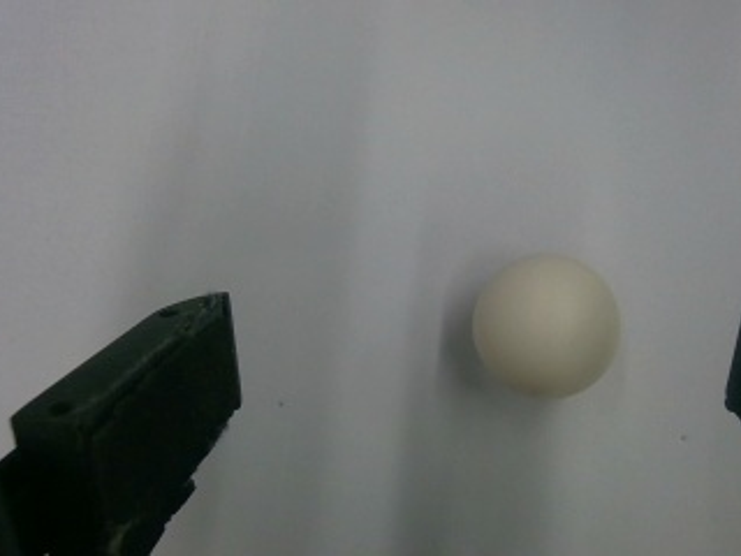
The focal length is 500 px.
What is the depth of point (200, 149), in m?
0.182
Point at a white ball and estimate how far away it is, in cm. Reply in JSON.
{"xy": [545, 318], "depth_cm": 12.7}
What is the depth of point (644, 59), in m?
0.176
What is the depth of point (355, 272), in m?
0.171
